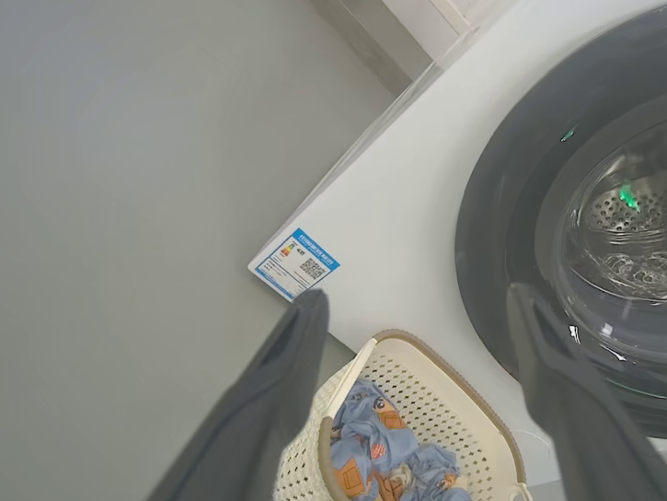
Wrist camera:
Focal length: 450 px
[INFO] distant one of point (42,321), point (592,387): point (42,321)
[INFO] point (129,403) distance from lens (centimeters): 50
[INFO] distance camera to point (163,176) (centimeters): 65
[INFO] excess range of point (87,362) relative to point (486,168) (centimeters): 11
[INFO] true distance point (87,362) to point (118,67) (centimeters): 43
